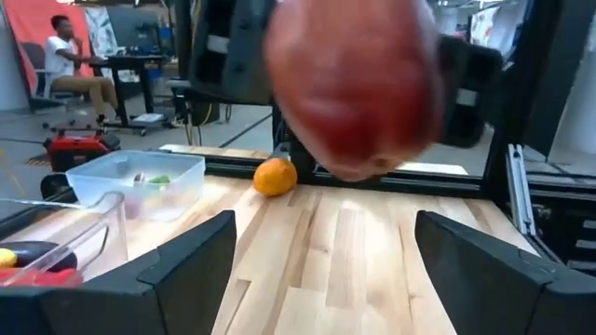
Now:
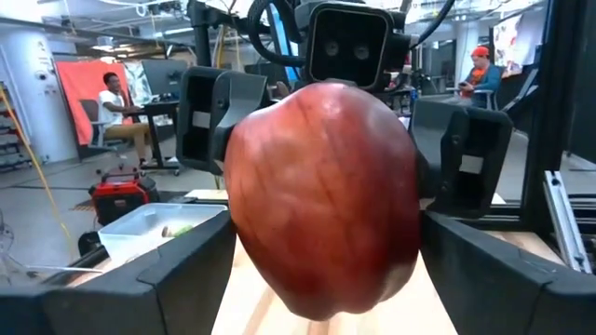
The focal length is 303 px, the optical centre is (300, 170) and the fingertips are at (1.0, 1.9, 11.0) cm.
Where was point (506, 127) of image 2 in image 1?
[498, 64]
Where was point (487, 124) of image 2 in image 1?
[484, 58]
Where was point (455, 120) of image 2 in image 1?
[457, 51]
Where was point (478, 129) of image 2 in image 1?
[473, 67]
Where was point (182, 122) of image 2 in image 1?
[196, 44]
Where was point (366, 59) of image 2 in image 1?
out of view
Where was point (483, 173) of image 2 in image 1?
[477, 106]
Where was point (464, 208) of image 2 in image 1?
[456, 136]
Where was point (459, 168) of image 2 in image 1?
[456, 101]
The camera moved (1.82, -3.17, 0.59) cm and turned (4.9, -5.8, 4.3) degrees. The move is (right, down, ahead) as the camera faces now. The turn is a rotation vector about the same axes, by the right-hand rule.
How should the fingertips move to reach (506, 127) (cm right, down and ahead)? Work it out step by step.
Match in image 1: (498, 64)
Lens distortion: small
Corrected for the turn = (498, 64) rotated by (-4.9, 5.8, -4.3) degrees = (530, 70)
Parallax in y = 70 − 127 = -57 px
Pixels from centre = 70 − 170 = -100 px
Depth = (focal length × move down − pixels from centre × move ahead) ÷ parallax = (303 × (-3.17) − (-100) × 0.59) ÷ (-57) = (-960.51 − (-59)) ÷ (-57) = -901.51 ÷ (-57) = 15.8 cm
Right of the camera ≈ 10.9 cm
Down from the camera ≈ -2.3 cm
From the fingertips = (right, down, depth) − fingertips = (10.9, -2.3, 15.8) − (1.0, 1.9, 11.0) = (9.9, -4.2, 4.8) cm
Between the fingers? no
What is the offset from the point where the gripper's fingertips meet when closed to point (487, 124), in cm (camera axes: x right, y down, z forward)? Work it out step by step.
Match in image 1: (484, 58)
Lens distortion: small
Corrected for the turn = (484, 58) rotated by (-4.9, 5.8, -4.3) degrees = (514, 65)
Parallax in y = 65 − 124 = -59 px
Pixels from centre = 65 − 170 = -105 px
Depth = (focal length × move down − pixels from centre × move ahead) ÷ parallax = (303 × (-3.17) − (-105) × 0.59) ÷ (-59) = (-960.51 − (-61.95)) ÷ (-59) = -898.56 ÷ (-59) = 15.2 cm
Right of the camera = (x − centre x) × depth ÷ focal length = (487 − 300) × 15.2 ÷ 303 = 9.4 cm
Down from the camera = (y − centre y) × depth ÷ focal length = (124 − 170) × 15.2 ÷ 303 = -2.3 cm
From the fingertips = (right, down, depth) − fingertips = (9.4, -2.3, 15.2) − (1.0, 1.9, 11.0) = (8.4, -4.2, 4.2) cm
Between the fingers? no
